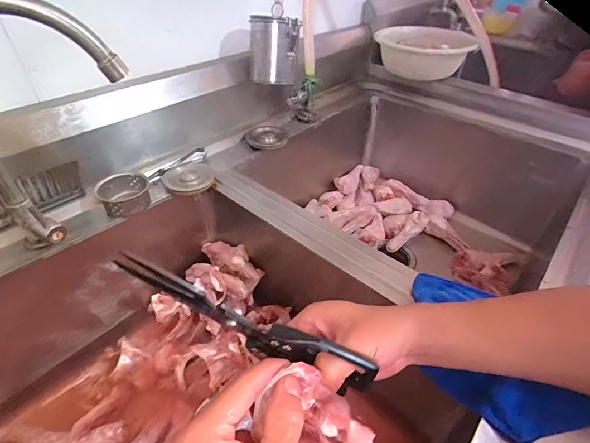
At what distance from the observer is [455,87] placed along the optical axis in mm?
853

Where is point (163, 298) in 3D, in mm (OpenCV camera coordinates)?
(-234, 137, 598)

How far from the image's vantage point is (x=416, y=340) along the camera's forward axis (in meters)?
0.293

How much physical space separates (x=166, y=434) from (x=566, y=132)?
3.021 feet

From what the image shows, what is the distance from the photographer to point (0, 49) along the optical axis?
1.369 ft

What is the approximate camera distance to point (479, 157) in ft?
2.873

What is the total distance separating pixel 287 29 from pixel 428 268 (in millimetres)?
602

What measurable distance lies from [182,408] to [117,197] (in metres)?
0.340

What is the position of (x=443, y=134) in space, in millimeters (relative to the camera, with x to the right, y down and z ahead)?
(383, -224, 865)

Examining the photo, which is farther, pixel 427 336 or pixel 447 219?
pixel 447 219

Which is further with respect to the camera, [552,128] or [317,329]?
[552,128]

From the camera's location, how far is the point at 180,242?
673mm

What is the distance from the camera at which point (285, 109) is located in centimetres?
76.1

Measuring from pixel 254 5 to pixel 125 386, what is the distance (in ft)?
2.245

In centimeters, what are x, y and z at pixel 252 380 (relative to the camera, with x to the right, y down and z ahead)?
(-2.9, 10.9, 23.0)

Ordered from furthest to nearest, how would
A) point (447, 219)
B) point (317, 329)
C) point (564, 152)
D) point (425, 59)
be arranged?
1. point (447, 219)
2. point (425, 59)
3. point (564, 152)
4. point (317, 329)

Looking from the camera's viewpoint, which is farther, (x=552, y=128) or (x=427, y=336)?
(x=552, y=128)

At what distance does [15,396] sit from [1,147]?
37.5 cm

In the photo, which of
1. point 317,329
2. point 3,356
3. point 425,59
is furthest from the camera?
point 425,59

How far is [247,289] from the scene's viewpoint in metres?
0.538

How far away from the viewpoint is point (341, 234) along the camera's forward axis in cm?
47.9

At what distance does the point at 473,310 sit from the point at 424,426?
25.8 centimetres

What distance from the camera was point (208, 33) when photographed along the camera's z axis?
64.0 centimetres
